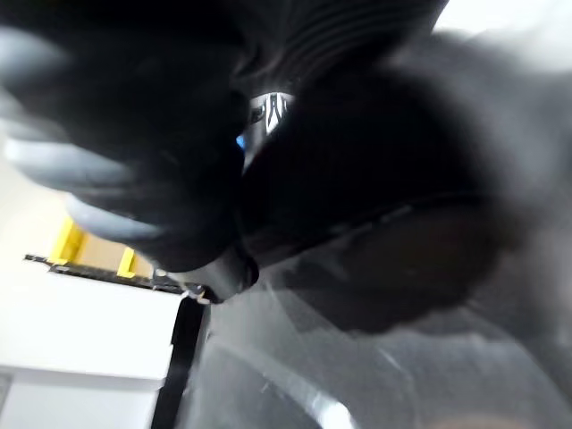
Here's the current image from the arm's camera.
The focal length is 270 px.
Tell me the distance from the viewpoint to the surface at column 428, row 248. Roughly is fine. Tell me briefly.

About 0.12m from the camera.

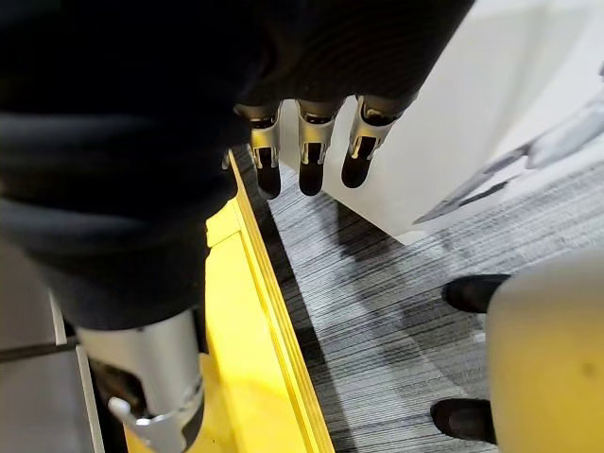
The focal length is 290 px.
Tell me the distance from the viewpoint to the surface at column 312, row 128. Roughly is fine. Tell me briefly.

About 0.13m from the camera.

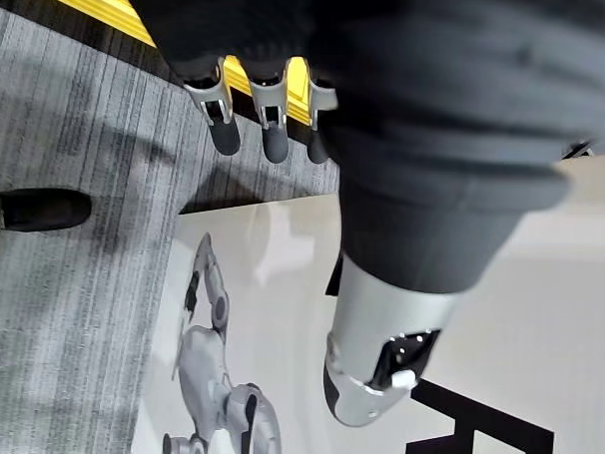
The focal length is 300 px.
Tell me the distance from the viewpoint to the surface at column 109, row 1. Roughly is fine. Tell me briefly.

About 0.39m from the camera.

